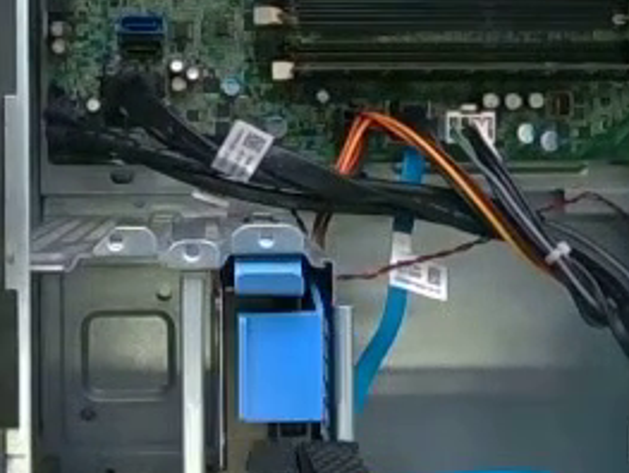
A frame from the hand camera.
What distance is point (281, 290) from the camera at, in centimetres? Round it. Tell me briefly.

The estimated depth of point (281, 290) from the camera is 23 centimetres.

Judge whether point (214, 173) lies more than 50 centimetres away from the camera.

no

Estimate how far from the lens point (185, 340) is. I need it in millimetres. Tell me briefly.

The estimated depth of point (185, 340) from the camera is 233 millimetres.

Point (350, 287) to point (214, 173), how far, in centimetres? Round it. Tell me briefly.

Point (214, 173) lies at a distance from point (350, 287) of about 6 centimetres.

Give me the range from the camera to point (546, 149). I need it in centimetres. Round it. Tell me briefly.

The range from the camera to point (546, 149) is 37 centimetres.

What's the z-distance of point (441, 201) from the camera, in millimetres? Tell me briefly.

Looking through the camera, point (441, 201) is about 329 millimetres away.

